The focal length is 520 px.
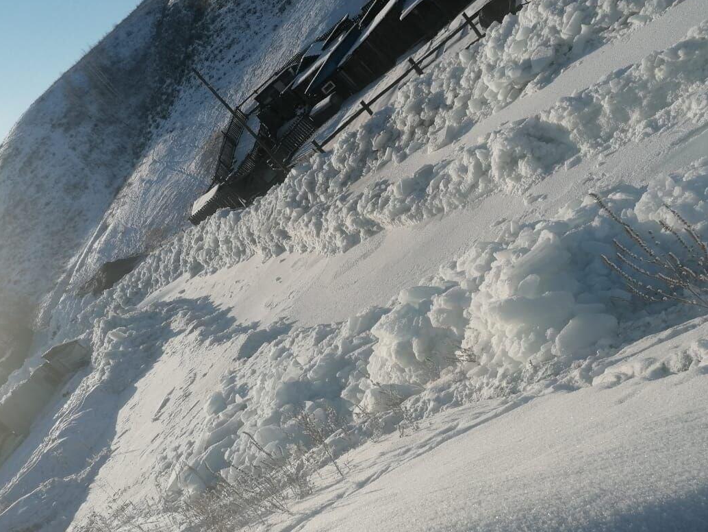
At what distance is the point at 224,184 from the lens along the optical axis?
28943 millimetres

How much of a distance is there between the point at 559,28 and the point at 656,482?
11.0 metres

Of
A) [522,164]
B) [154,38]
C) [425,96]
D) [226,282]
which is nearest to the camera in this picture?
[522,164]

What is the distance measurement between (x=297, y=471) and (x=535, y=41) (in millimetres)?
9941

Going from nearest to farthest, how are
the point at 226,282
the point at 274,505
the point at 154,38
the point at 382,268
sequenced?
the point at 274,505, the point at 382,268, the point at 226,282, the point at 154,38

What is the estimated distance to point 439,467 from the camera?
4141mm

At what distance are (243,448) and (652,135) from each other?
8.35m

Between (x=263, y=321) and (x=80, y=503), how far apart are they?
6.42m

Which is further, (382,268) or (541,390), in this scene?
(382,268)

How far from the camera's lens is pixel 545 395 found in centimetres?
474

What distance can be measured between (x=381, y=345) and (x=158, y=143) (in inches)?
2053

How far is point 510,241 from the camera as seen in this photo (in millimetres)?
7698

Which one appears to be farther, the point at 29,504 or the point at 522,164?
the point at 29,504

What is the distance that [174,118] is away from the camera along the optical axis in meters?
55.4

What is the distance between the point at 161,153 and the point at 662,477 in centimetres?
5469

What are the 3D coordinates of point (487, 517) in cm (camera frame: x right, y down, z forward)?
(61, 114, 240)

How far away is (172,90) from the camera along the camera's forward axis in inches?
2308

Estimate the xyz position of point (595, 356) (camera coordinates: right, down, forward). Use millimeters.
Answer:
(2302, 857, 4923)

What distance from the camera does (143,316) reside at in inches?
873

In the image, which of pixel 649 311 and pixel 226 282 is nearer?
pixel 649 311

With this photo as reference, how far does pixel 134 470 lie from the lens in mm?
13202

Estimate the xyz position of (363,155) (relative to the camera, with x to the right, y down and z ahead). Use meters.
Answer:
(0.29, -3.38, 16.02)

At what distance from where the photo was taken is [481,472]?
11.1ft
